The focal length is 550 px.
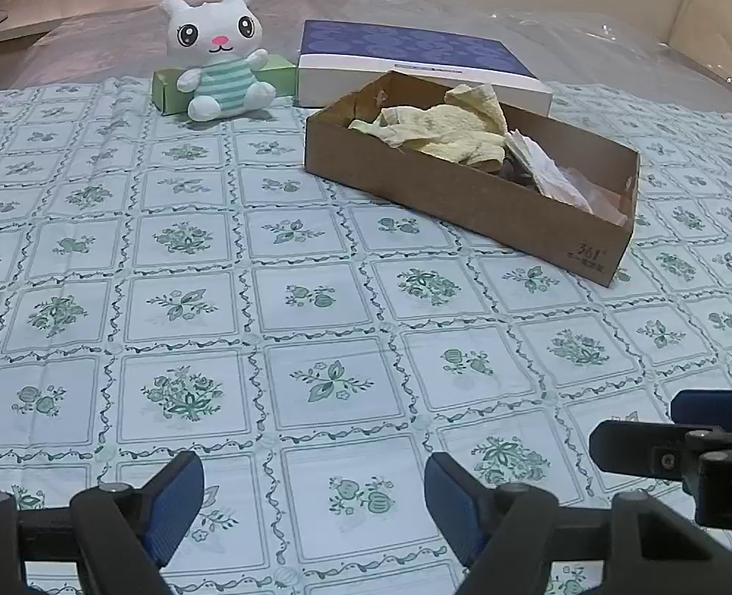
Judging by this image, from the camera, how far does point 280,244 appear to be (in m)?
0.469

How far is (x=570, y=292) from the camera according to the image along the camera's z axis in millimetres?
472

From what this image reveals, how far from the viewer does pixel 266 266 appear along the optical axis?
1.463 ft

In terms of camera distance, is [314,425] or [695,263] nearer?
[314,425]

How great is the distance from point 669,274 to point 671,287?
0.080 ft

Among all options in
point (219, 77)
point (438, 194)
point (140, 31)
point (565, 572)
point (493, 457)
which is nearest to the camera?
point (565, 572)

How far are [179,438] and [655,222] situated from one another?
57.3 cm

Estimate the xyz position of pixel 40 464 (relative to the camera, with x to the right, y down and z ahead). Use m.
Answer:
(-0.197, 0.100, 0.279)

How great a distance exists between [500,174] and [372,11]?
83.8 centimetres

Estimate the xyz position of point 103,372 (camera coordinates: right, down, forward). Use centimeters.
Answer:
(-17.8, 5.0, 33.9)

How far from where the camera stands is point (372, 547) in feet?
0.925

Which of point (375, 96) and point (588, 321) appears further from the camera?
point (375, 96)

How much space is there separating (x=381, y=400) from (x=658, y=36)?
1.992 metres

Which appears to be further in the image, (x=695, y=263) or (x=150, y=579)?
(x=695, y=263)

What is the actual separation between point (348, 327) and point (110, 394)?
6.94 inches

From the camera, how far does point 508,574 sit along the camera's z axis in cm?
6.6

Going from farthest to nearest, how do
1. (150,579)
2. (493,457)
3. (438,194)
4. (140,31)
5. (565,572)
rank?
1. (140,31)
2. (438,194)
3. (493,457)
4. (565,572)
5. (150,579)

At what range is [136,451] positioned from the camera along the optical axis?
301 mm

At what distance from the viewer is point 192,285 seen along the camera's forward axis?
0.418 m

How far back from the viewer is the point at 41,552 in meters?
0.074

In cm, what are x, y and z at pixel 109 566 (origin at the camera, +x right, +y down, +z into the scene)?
(-3.5, 3.7, 6.3)

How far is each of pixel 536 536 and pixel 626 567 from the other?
0.015 m

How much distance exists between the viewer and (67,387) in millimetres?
325
